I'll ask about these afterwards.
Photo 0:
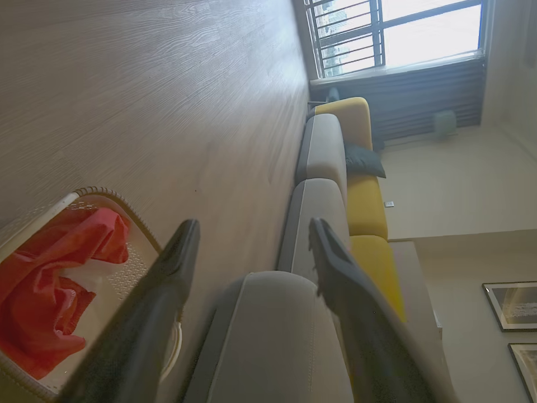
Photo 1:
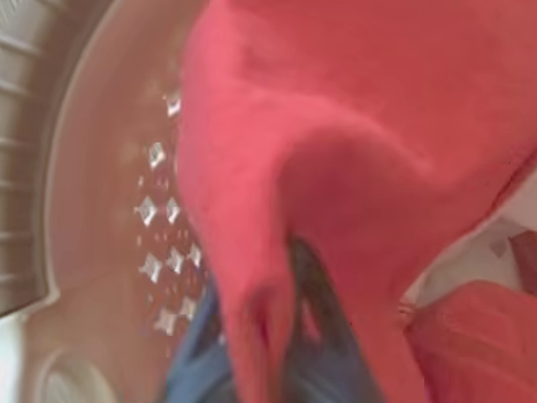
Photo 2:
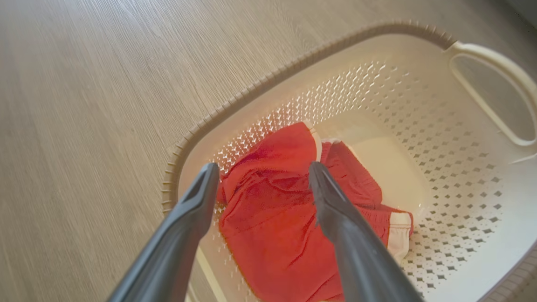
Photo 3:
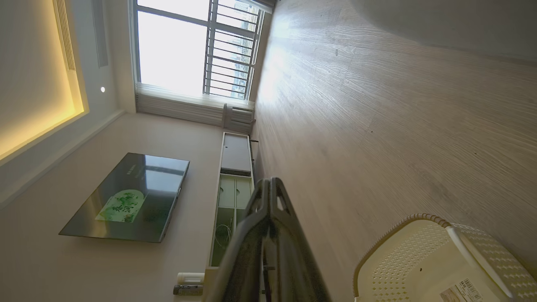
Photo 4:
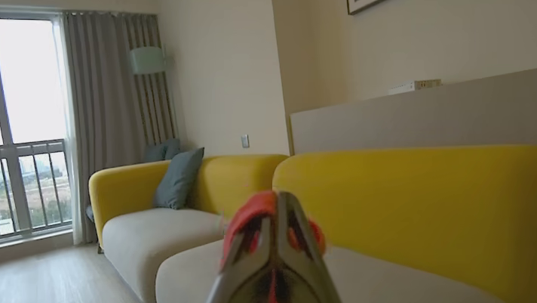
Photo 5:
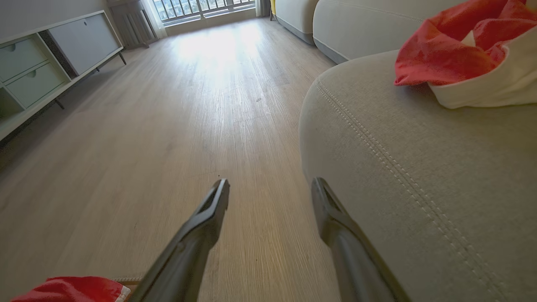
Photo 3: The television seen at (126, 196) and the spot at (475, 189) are 2.4 meters apart.
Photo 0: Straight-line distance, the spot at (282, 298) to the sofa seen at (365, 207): 1.8 meters.
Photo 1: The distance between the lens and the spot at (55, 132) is 0.1 meters.
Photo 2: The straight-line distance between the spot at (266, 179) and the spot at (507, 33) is 0.5 meters.
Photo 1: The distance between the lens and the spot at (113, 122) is 0.1 meters.
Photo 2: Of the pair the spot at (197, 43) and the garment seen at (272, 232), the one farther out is the spot at (197, 43).
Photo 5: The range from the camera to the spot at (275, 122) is 0.9 meters.
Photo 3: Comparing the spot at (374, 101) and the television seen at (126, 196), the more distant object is the television seen at (126, 196).
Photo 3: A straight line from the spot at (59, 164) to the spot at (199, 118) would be 2.0 meters long.
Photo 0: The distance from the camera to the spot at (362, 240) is 2.1 meters.
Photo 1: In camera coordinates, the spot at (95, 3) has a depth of 0.1 meters.
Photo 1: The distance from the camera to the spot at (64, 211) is 0.1 meters.
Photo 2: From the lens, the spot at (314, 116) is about 0.3 meters away.
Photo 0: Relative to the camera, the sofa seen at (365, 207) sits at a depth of 2.3 meters.
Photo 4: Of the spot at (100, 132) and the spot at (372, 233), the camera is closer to the spot at (372, 233).
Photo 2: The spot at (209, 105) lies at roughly 0.4 meters from the camera.
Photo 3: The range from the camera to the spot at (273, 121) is 2.2 meters.
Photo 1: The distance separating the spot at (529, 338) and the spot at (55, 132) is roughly 0.1 meters.
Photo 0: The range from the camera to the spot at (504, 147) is 2.9 meters.
